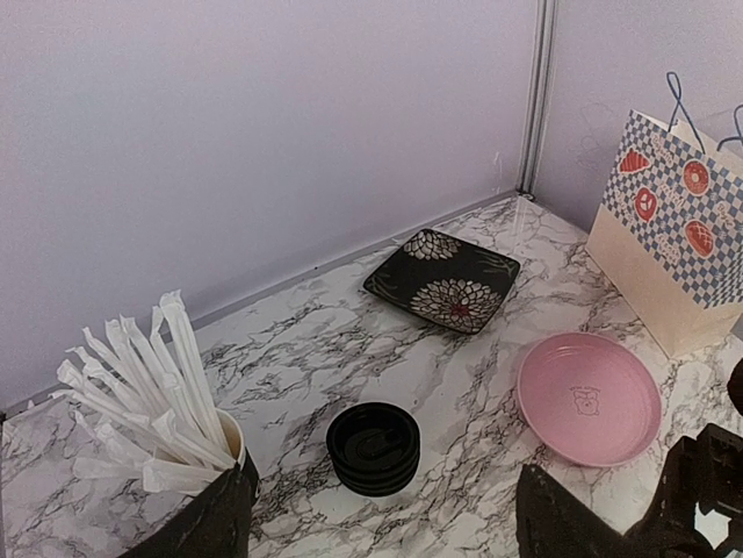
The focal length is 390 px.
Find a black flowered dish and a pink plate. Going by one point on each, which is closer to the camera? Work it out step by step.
Black flowered dish: at (449, 281), depth ≈ 60.6 cm
Pink plate: at (589, 398), depth ≈ 43.4 cm
Compare the depths: 43.4 < 60.6
Closer to the camera: pink plate
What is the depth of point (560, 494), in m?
0.072
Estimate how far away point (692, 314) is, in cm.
42.0
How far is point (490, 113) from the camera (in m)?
0.710
